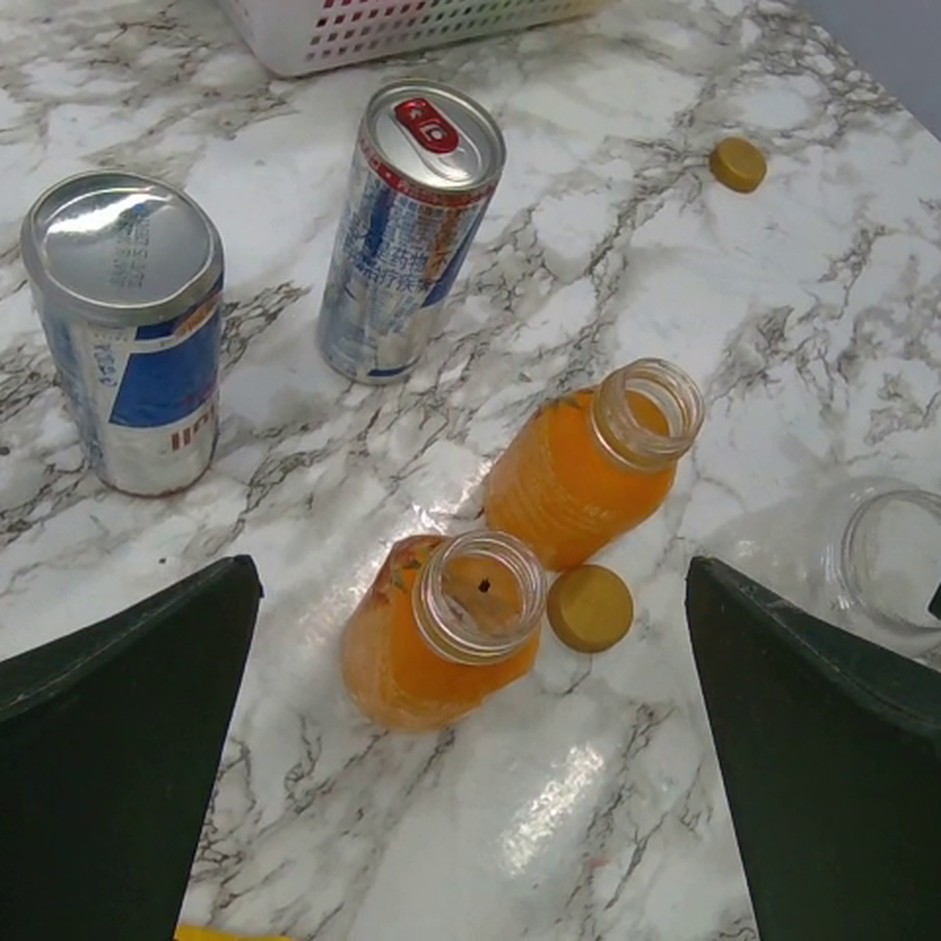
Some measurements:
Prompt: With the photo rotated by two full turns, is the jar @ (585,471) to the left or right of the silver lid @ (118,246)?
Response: Right.

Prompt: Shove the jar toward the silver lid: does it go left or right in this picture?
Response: Left.

